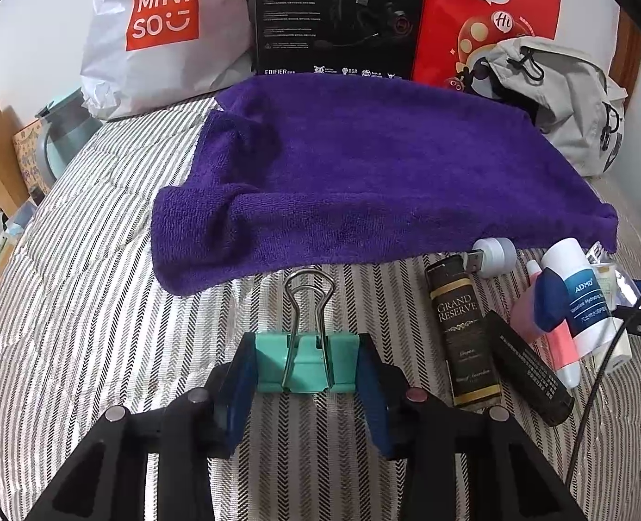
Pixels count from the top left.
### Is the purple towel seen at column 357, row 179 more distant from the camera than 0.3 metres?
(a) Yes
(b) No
(b)

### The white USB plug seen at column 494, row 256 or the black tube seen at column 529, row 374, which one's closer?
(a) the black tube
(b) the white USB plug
(a)

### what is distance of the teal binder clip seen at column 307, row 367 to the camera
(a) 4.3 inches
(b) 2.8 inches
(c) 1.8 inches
(a)

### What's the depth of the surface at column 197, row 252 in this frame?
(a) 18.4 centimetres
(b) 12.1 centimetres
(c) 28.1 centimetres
(b)

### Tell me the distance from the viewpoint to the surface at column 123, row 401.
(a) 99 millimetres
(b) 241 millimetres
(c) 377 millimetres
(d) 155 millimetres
(a)

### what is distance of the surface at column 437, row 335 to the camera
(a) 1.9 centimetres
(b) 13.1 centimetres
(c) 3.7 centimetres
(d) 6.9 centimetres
(b)

